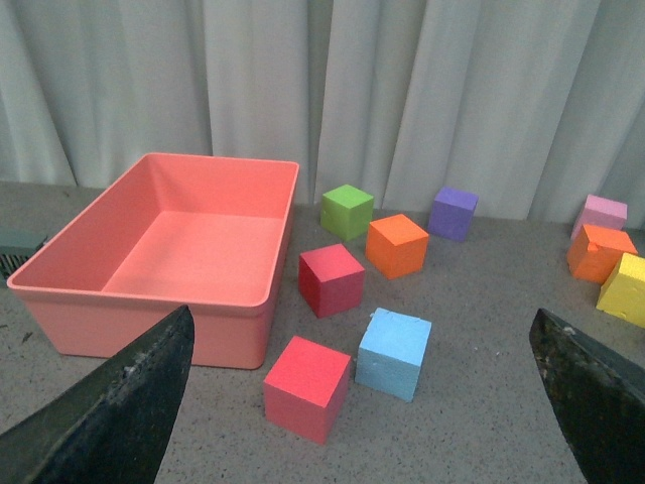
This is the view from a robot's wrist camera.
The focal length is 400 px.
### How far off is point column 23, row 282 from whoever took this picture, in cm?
37.5 cm

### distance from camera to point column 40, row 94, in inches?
26.0 in

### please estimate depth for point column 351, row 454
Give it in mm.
353 mm

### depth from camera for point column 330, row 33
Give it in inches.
22.9 in

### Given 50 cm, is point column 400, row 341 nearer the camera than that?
yes

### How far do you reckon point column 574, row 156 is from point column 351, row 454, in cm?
61.0 cm

